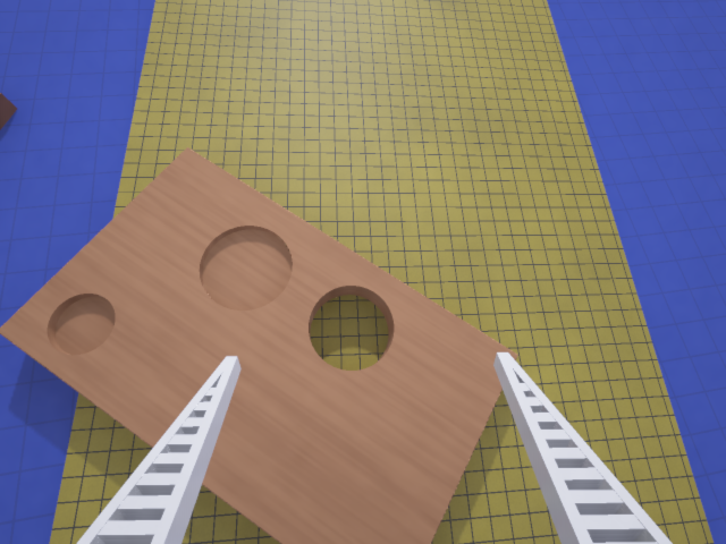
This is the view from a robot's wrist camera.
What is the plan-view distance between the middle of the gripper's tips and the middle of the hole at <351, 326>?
approx. 2 cm
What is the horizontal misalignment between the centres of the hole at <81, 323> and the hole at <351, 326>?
approx. 11 cm
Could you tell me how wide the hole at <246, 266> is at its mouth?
approx. 4 cm
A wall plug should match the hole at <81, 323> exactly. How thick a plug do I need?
approx. 3 cm
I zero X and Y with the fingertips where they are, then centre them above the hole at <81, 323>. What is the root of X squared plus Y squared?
approx. 12 cm
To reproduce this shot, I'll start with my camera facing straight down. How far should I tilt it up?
approx. 20°
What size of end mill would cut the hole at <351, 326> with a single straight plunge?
approx. 4 cm
